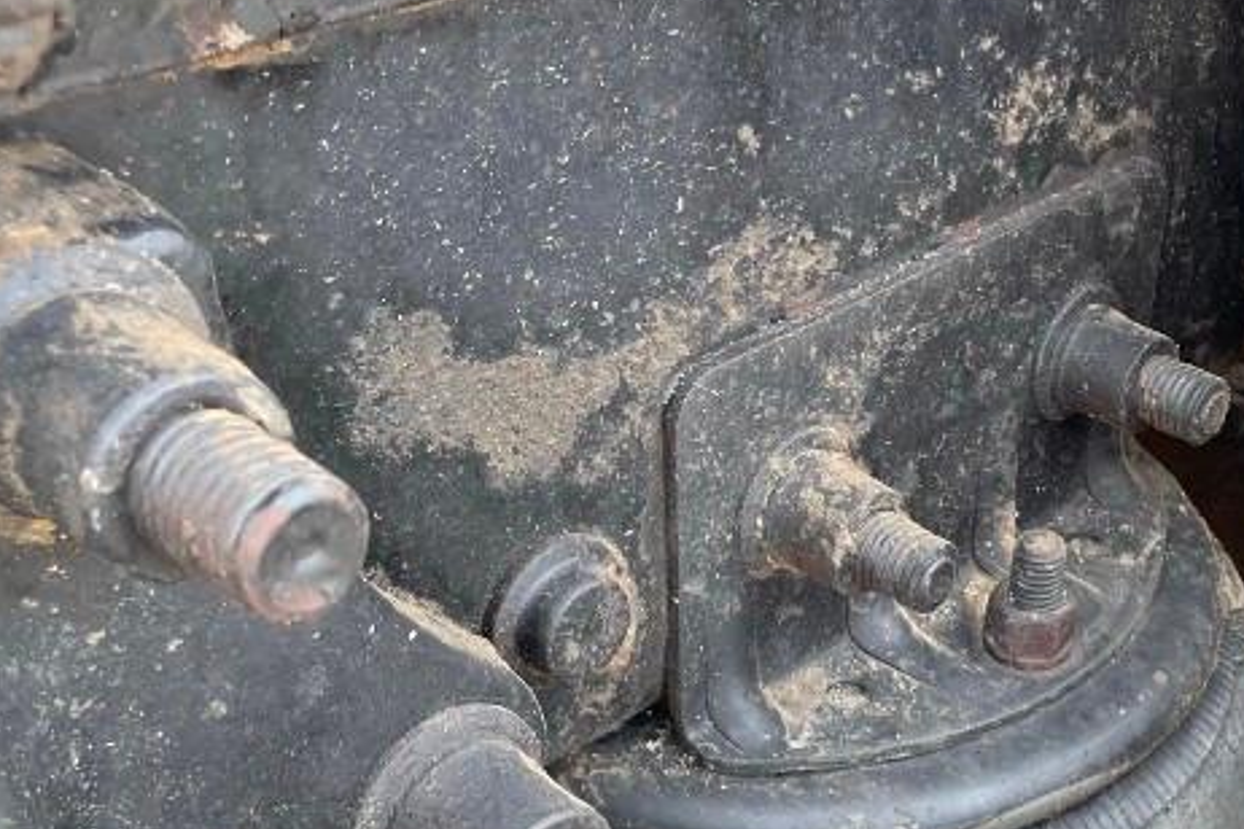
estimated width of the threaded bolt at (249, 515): 2.2 centimetres
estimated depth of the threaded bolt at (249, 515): 47.3 centimetres
